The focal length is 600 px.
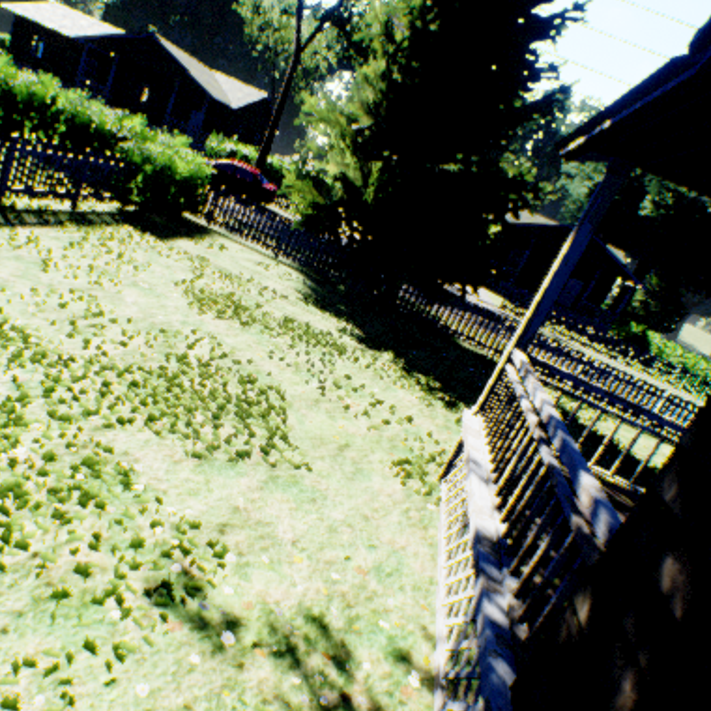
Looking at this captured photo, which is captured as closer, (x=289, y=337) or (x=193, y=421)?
(x=193, y=421)

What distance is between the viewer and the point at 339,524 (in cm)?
607

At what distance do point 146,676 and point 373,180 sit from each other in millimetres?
12707

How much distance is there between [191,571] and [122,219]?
40.6 ft

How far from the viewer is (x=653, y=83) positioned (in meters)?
4.20

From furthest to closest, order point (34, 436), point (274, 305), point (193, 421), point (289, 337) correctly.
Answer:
point (274, 305), point (289, 337), point (193, 421), point (34, 436)

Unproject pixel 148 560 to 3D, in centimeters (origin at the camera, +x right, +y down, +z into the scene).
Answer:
(-155, 153, 431)

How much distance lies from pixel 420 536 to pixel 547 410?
90.3 inches

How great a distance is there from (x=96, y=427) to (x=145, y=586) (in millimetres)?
2110

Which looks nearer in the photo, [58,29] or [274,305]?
[274,305]

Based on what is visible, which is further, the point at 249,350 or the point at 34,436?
the point at 249,350

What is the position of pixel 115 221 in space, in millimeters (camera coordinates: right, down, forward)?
(-5891, -3265, 14209)

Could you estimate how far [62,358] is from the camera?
661 centimetres

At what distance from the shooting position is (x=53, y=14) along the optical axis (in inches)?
1925

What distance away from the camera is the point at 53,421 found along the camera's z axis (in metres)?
5.45

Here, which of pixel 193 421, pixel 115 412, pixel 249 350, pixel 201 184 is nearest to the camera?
pixel 115 412

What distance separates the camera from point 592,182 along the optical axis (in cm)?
5852

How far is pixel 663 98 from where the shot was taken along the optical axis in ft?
13.6

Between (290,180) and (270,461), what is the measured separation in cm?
1190

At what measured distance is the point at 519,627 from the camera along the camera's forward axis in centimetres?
373

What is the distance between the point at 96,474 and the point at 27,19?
56.7m

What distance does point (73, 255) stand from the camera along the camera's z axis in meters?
10.4

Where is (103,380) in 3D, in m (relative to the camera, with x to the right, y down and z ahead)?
(-2.84, 0.28, 6.50)
